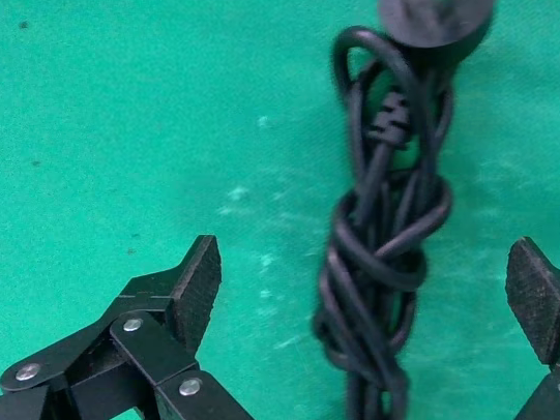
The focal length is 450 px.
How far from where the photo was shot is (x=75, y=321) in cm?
21.2

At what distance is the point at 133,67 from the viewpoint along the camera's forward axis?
0.195 m

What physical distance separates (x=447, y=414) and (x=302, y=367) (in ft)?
0.216

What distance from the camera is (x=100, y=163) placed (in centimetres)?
20.1

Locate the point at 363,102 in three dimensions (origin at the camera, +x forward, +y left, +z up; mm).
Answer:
(149, -28, 36)

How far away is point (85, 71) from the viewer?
199mm

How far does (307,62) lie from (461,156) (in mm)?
71

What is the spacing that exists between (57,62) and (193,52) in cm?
5.8

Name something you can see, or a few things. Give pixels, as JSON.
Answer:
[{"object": "thick black power cord", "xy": [378, 252]}]

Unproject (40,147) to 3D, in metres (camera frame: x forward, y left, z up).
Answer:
(0.206, 0.101, 0.026)

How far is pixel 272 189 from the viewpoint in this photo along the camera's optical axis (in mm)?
187

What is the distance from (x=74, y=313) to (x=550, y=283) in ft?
0.636

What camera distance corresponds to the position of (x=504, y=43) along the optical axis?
16.4cm

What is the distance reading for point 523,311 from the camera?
0.440 feet

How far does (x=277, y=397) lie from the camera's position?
197 millimetres
